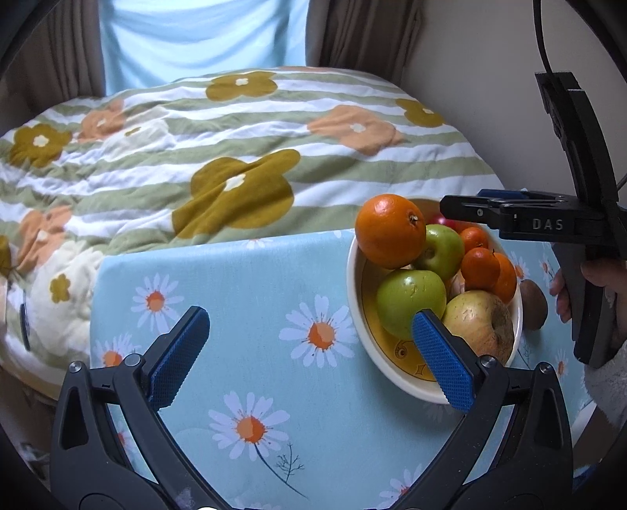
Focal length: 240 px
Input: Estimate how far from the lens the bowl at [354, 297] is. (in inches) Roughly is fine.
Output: 6 inches
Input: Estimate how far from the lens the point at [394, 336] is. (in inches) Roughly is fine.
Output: 6 inches
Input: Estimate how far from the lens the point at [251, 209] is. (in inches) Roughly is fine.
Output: 18 inches
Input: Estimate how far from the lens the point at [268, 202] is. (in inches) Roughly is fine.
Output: 18 inches
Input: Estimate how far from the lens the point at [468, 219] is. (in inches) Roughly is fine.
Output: 6 inches
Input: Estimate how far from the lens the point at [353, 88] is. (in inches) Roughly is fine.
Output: 33 inches
